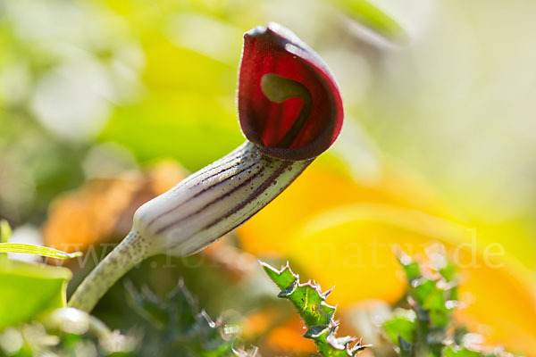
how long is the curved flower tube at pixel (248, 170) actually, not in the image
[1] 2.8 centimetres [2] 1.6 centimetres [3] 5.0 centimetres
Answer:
3
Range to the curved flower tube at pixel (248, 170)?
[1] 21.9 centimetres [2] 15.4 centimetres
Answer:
2
